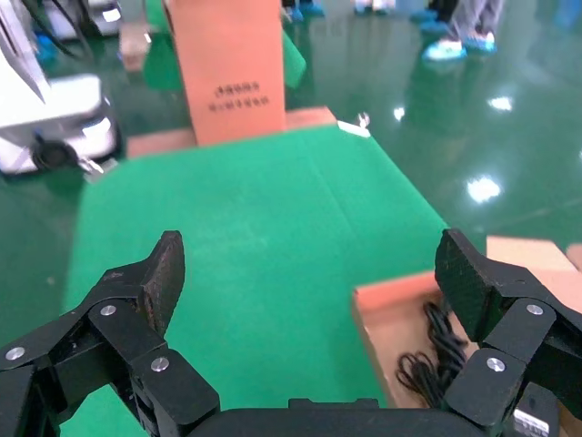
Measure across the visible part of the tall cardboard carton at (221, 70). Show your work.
Actual size: about 41.3 cm
Endpoints: (181, 73), (282, 67)
Size in the image = sqrt((282 - 181)^2 + (73 - 67)^2) = 101 px
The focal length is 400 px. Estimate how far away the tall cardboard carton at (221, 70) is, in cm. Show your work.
Depth = focal length * actual size / size in the image = 400 * 41.3 / 101 = 163.6 cm
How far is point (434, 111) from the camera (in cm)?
236.3
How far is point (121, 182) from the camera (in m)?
0.778
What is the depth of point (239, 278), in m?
0.588
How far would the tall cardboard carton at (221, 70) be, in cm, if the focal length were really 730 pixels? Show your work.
Depth = focal length * actual size / size in the image = 730 * 41.3 / 101 = 298.5 cm
